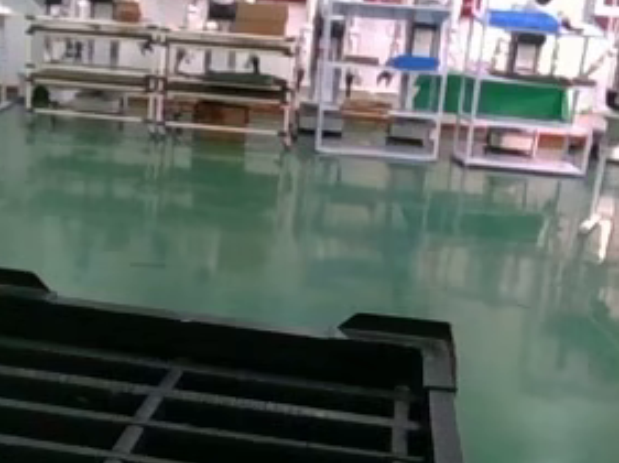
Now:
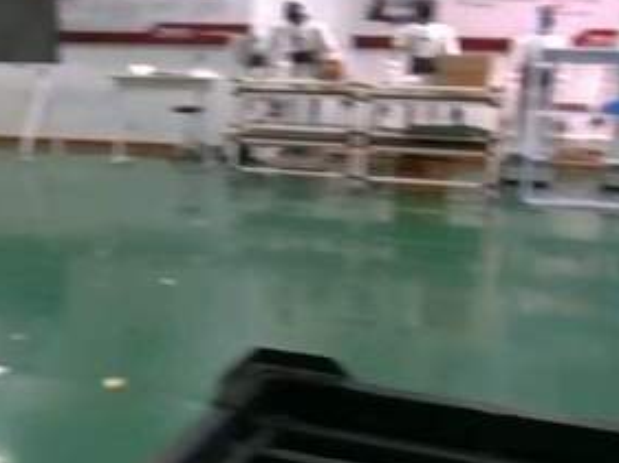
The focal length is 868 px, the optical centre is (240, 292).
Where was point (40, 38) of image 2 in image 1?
out of view
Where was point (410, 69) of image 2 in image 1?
[209, 15]
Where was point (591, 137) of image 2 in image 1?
[379, 90]
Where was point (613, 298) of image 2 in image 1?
[392, 242]
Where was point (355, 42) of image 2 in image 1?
out of view
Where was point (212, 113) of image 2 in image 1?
[6, 51]
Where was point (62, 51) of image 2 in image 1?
out of view
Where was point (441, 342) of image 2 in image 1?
[230, 284]
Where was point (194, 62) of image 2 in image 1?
out of view
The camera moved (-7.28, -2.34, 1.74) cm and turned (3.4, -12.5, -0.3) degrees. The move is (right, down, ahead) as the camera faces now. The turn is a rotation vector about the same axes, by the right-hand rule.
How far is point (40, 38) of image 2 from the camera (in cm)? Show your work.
Match in image 1: out of view, so can't triangulate
Depth by eye ≈ 762.5 cm
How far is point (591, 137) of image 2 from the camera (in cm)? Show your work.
Match in image 1: (379, 90)
Lens distortion: small
With the camera's turn undone = (379, 90) rotated by (-3.4, 12.5, 0.3) degrees = (582, 134)
Parallax in x = 582 − 591 = -9 px, too small to triangulate
Depth by eye ≈ 606.5 cm
